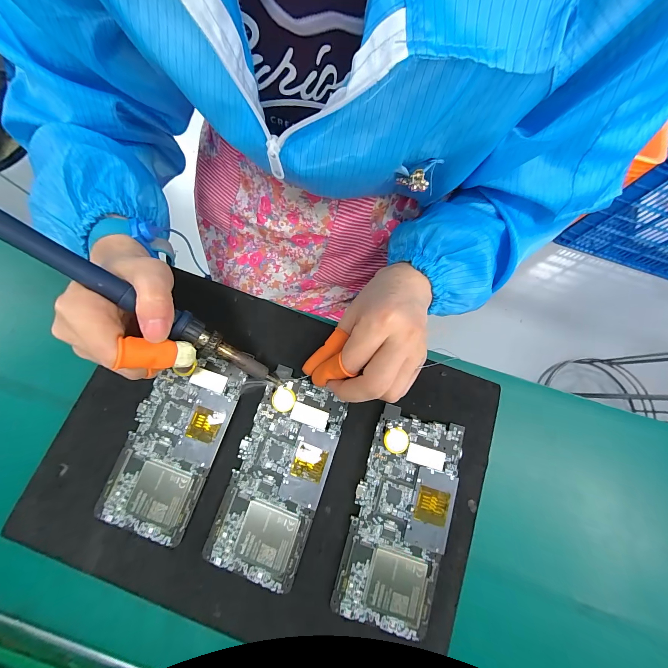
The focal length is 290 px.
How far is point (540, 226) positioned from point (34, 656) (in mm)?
542

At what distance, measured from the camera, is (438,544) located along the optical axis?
0.216 meters

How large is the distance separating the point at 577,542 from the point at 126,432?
557mm

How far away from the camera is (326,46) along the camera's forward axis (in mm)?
190

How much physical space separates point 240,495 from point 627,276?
146.7 centimetres

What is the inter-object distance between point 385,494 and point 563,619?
0.412m

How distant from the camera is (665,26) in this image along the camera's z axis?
0.142 m

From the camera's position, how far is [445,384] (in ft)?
0.837

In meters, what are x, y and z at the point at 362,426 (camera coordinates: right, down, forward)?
(0.024, 0.079, 0.245)

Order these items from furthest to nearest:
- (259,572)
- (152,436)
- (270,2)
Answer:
(152,436), (259,572), (270,2)

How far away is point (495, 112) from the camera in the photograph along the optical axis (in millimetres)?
185

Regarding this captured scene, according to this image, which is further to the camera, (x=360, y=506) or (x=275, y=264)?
(x=275, y=264)

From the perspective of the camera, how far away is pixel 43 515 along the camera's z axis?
0.734ft

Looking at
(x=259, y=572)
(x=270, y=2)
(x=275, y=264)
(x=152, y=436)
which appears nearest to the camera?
(x=270, y=2)

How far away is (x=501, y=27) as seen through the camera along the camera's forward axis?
133mm

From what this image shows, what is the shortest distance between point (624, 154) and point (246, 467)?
39.0cm

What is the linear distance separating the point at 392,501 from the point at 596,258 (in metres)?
1.317

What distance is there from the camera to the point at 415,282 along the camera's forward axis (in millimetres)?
234

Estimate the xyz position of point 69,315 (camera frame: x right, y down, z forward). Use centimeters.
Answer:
(-15.1, -1.1, 16.4)

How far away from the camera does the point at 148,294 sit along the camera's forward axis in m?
0.175

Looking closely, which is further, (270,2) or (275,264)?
(275,264)

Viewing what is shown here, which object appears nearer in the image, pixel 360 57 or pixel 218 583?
pixel 360 57

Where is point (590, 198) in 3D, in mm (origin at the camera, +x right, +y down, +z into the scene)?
(229, -121, 256)
